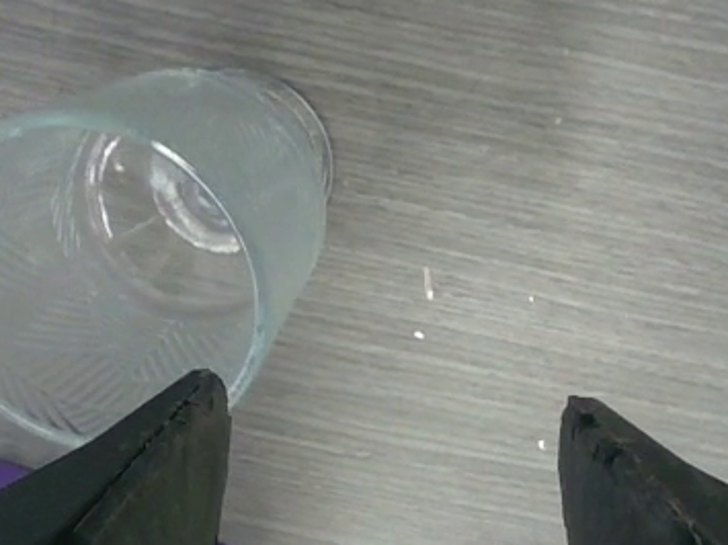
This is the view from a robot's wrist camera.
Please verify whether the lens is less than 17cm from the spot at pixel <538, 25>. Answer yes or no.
no
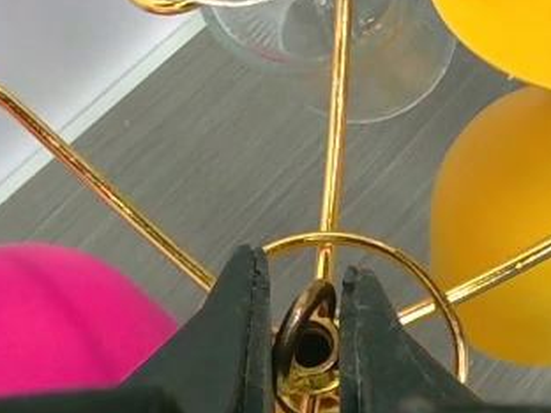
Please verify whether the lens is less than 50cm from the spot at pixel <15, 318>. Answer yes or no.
yes
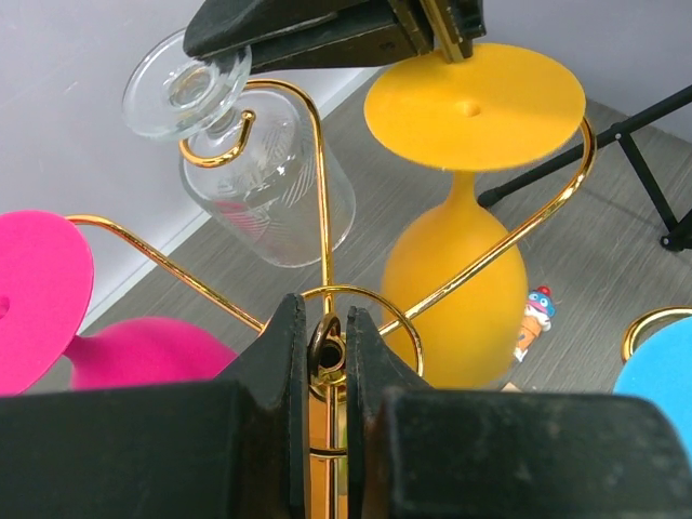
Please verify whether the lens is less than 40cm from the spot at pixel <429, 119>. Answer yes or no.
yes
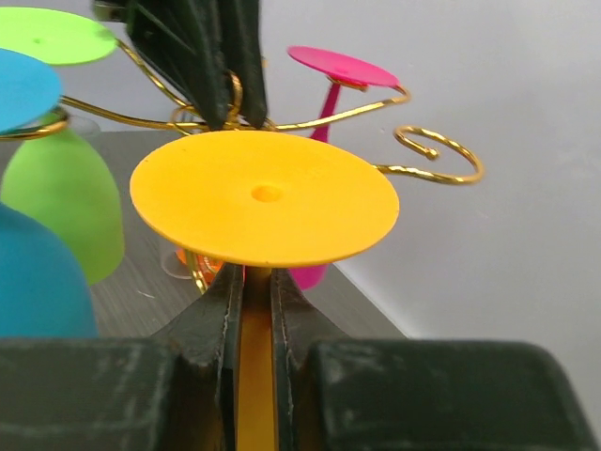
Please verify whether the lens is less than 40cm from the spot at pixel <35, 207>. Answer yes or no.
yes
